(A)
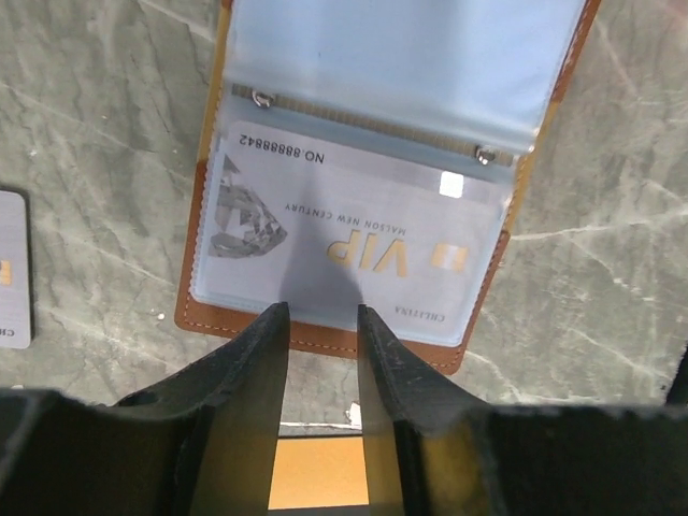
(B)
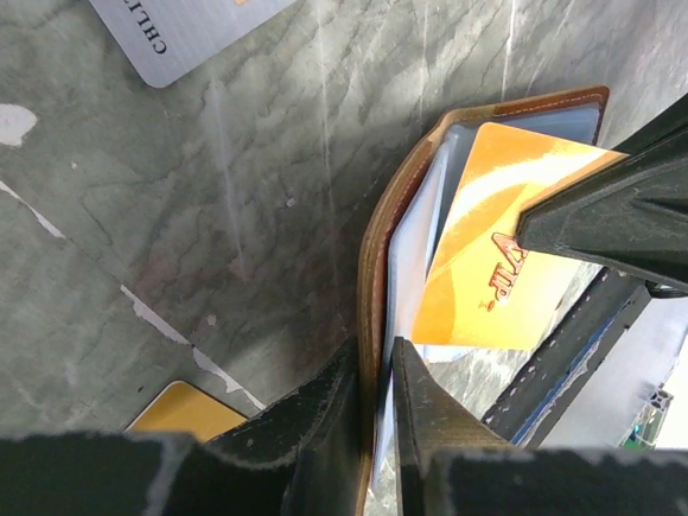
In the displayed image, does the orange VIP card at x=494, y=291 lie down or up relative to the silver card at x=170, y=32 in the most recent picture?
Down
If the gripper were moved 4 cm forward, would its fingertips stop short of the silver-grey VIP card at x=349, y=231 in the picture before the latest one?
No
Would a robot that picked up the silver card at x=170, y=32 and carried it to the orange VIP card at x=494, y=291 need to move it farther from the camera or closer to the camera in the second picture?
Farther
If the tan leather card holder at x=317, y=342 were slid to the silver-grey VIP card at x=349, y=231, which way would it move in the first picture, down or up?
Up
